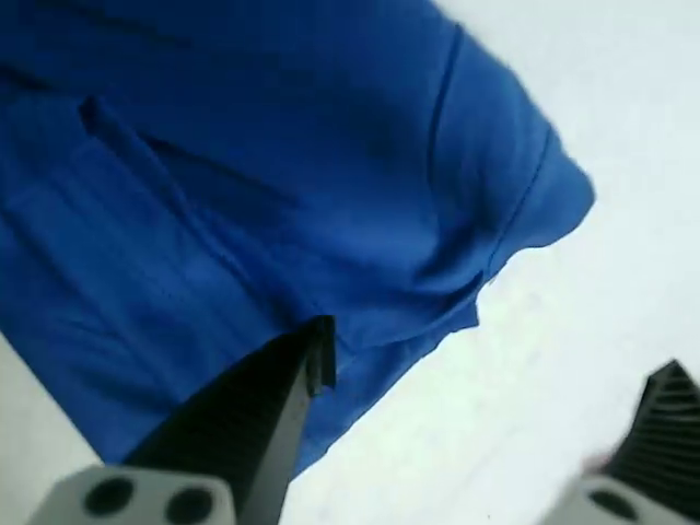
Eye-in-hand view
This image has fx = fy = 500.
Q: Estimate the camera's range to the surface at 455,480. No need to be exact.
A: About 0.19 meters.
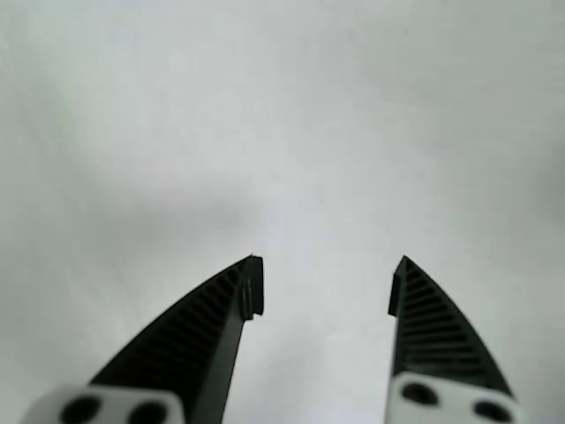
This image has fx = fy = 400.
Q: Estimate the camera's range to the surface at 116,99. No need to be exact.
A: About 0.20 meters.
